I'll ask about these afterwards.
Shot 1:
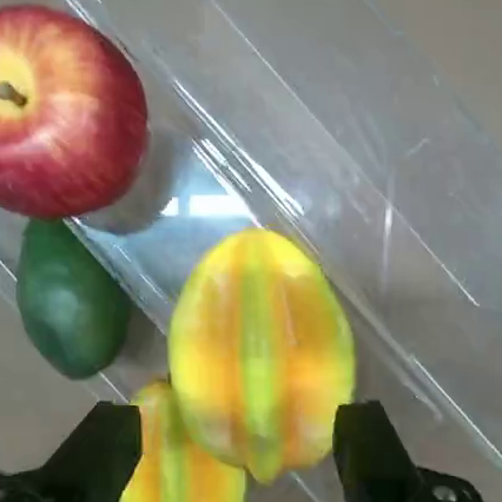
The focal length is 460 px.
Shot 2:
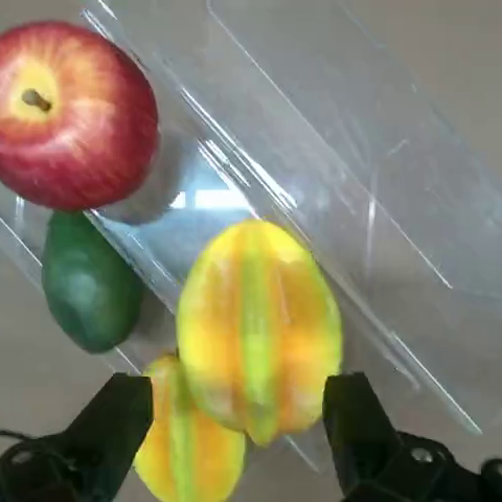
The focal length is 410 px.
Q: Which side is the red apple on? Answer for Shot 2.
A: left
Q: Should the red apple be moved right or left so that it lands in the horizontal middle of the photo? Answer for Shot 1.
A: right
